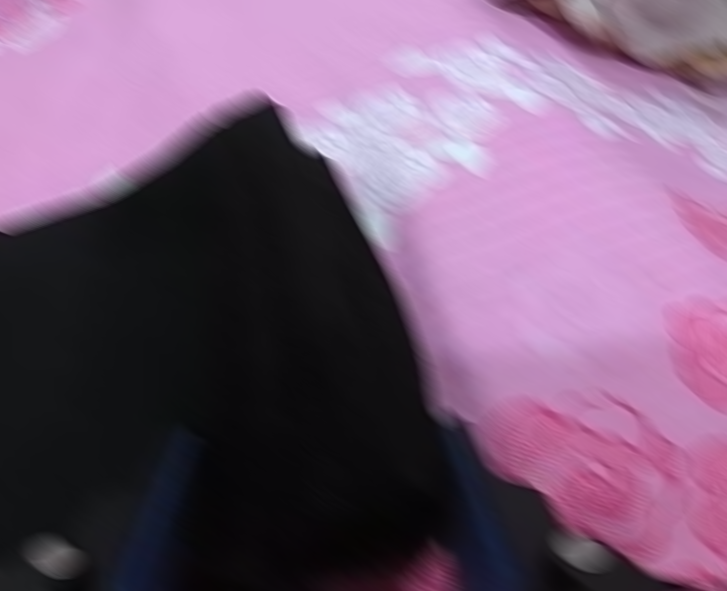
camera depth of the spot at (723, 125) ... 22.1cm
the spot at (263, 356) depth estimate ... 12.1cm
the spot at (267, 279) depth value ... 12.9cm
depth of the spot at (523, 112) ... 17.9cm
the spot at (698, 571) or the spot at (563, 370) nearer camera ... The spot at (698, 571)
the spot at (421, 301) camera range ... 14.5cm
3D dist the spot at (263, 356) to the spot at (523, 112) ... 11.3cm
